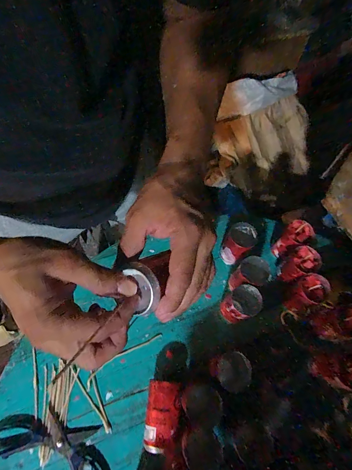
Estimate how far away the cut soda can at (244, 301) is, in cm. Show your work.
Edge pixels: (220, 313), (260, 293)
Physical size ≈ 8.0 cm
Size in the image = √((260 − 220)² + (313 − 293)²) = 45 px
Focal length ≈ 270 px
Distance from the camera = focal length × physical size / size in the image = 270 × 8.0 / 45 = 48.0 cm
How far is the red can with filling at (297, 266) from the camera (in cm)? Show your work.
Edge pixels: (277, 274), (321, 257)
Physical size ≈ 9.1 cm
Size in the image = √((321 − 277)² + (274 − 257)²) = 47 px
Distance from the camera = focal length × physical size / size in the image = 270 × 9.1 / 47 = 52.3 cm
